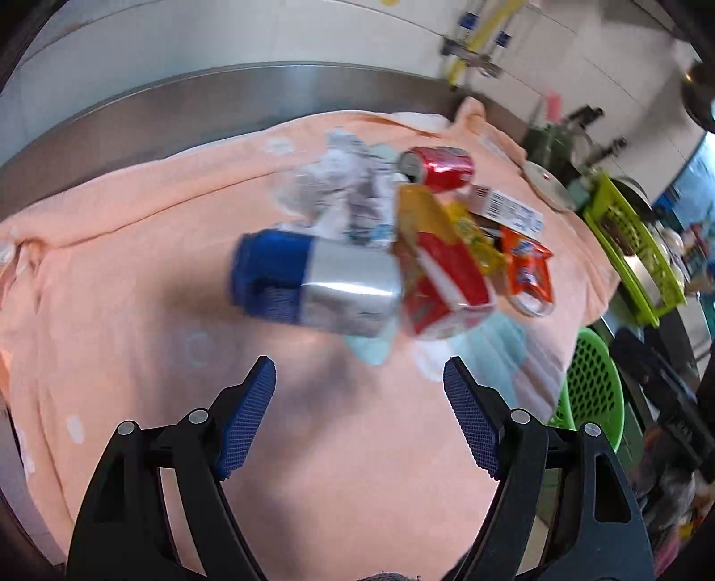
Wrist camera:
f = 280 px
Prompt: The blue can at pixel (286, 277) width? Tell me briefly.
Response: That'd be about 6.1 cm.

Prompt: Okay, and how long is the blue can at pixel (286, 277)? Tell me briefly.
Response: Probably 11.3 cm.

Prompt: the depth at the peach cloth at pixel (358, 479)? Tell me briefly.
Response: 16.1 cm, roughly.

